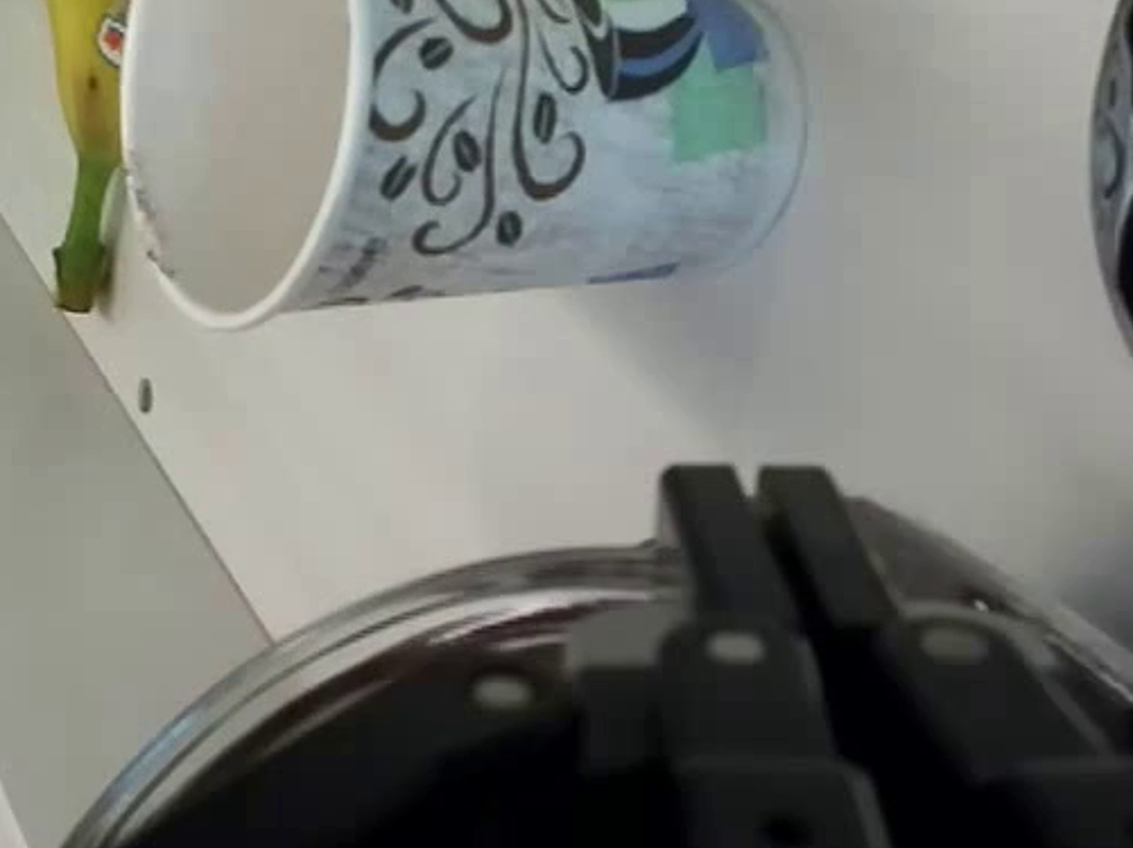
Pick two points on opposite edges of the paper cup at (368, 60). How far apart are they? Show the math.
True size ≈ 13.0 cm
Opposite edges: (123, 90), (767, 13)
Apparent size = √((767 - 123)² + (90 - 13)²) = 649 px
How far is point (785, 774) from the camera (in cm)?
10.3
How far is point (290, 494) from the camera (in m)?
0.523
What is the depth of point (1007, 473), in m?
0.301
